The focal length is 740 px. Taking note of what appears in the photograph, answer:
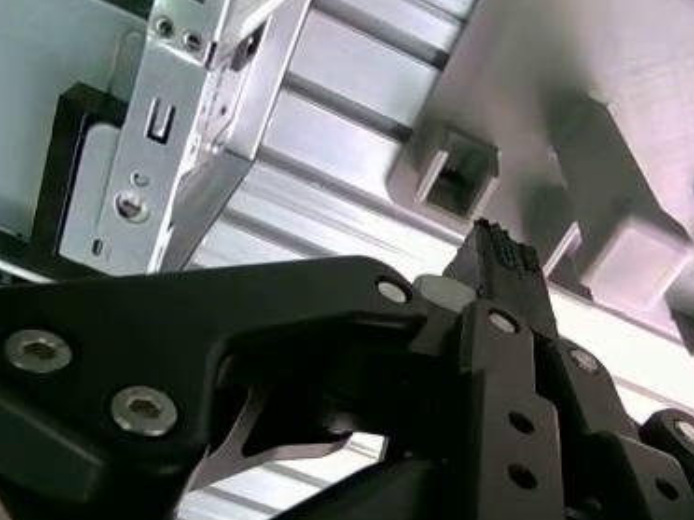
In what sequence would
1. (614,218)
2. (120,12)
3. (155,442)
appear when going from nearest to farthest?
(155,442), (120,12), (614,218)

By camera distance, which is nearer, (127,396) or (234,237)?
(127,396)

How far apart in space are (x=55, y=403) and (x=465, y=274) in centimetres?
9.8

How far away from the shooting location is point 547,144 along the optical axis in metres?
0.354

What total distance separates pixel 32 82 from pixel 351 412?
0.145m

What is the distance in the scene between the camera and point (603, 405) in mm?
114

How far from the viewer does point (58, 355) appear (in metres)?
0.081

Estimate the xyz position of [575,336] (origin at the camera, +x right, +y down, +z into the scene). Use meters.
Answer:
(0.131, 0.044, 0.411)

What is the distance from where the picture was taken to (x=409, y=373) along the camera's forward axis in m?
0.114

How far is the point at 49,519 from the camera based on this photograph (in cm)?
7.7

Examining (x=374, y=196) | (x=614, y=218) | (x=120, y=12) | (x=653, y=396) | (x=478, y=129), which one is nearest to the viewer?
(x=120, y=12)

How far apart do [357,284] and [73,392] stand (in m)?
0.051

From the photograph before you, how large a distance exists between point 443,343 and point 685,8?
0.883 feet

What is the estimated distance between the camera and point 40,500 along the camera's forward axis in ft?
0.252

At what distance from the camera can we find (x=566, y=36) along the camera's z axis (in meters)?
0.331

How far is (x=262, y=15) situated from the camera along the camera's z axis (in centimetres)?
22.7

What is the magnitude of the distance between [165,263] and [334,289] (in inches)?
6.85

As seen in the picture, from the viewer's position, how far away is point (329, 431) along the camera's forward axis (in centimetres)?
11.5

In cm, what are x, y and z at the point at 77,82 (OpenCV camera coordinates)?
(-7.0, -4.6, 20.7)

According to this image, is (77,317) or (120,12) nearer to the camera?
(77,317)

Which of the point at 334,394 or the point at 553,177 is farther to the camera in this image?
the point at 553,177

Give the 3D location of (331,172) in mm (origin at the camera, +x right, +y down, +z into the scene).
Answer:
(-7, -44, 383)

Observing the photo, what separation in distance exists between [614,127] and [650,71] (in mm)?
45
